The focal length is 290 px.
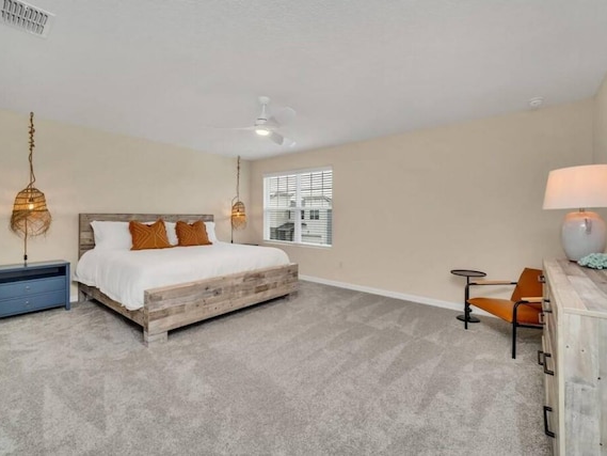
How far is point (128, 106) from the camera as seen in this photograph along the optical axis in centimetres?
326

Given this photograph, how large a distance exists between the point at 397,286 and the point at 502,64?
9.36 ft

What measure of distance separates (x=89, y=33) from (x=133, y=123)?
2.03 m

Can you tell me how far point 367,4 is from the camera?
163 centimetres

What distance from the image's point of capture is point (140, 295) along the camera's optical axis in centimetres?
268

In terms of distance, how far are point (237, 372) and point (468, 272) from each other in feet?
8.47

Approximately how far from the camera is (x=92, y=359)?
7.85 feet

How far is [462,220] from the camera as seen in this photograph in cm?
348

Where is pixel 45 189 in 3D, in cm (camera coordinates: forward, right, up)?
(382, -327, 49)

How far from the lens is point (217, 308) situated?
3124 mm

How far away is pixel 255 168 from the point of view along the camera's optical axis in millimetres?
6121

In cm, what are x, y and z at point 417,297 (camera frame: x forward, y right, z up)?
(386, 158, -95)

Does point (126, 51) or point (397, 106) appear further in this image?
point (397, 106)

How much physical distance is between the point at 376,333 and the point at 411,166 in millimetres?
2334

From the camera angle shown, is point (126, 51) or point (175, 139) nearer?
point (126, 51)

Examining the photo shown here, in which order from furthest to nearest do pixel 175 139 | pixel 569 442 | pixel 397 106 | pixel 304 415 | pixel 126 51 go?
pixel 175 139 → pixel 397 106 → pixel 126 51 → pixel 304 415 → pixel 569 442

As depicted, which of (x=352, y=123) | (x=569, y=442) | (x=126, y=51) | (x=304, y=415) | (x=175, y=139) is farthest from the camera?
(x=175, y=139)

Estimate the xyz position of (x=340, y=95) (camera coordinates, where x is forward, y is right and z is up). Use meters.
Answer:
(2.82, 0.38, 1.31)

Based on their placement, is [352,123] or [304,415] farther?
[352,123]

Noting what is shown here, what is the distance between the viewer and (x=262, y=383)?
2022 millimetres

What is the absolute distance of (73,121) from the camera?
3.84 meters

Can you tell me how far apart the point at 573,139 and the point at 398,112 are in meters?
1.78

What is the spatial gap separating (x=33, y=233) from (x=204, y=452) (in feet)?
12.6
